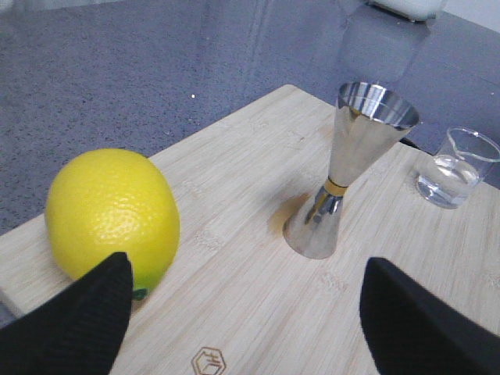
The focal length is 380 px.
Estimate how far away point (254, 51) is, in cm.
59.3
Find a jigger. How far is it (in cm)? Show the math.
Location: (344, 180)
Endpoints: (288, 244), (388, 90)
Apparent size = √((388 − 288)² + (244 − 90)²) = 184 px
Real size ≈ 12.2 cm
Distance from the camera = focal length × real size ÷ apparent size = 380 × 12.2 ÷ 184 = 25.2 cm
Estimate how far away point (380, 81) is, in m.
0.62
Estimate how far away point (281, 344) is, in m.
0.21
